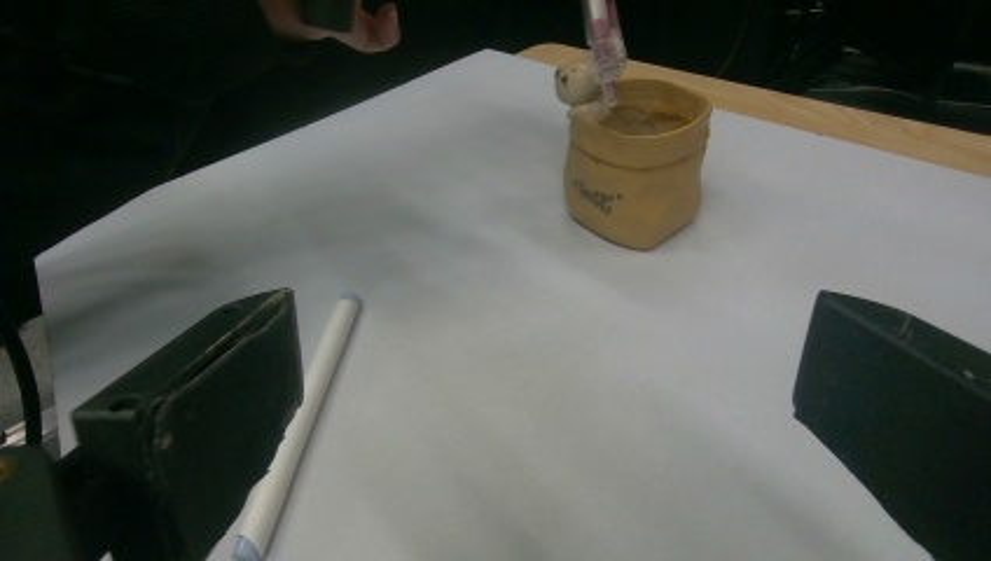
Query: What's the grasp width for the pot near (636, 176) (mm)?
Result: 75 mm
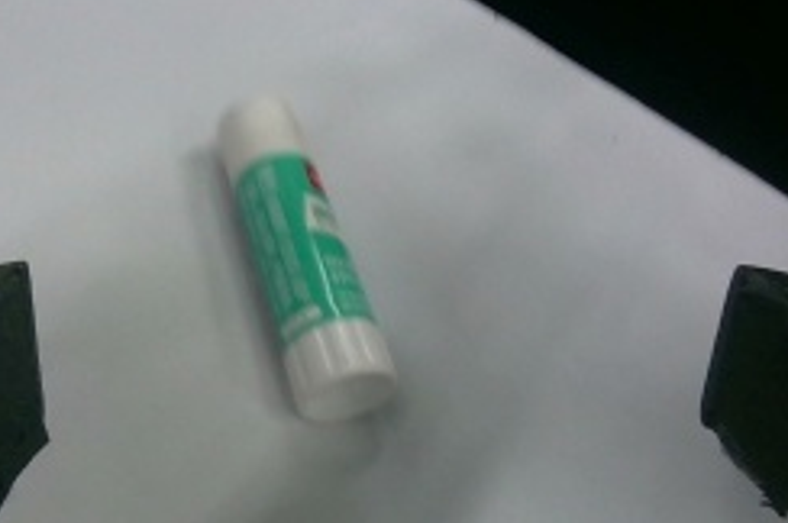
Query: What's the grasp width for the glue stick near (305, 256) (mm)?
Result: 26 mm
